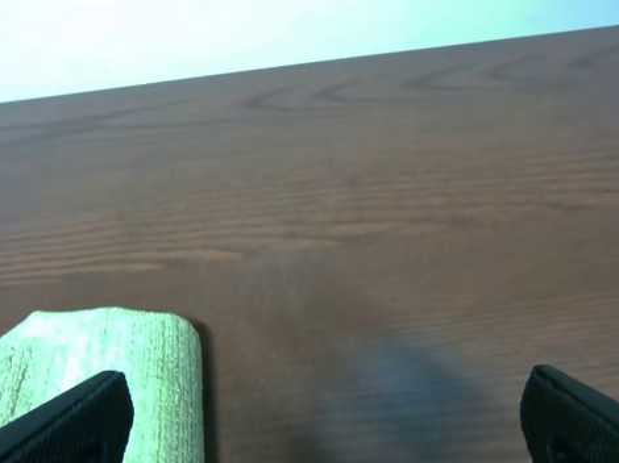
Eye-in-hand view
**Question:** Measure how far the green cloth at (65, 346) is from the gripper's fingertips. (Unit: meters) No need to be exact. Just the number.
**Answer:** 0.20

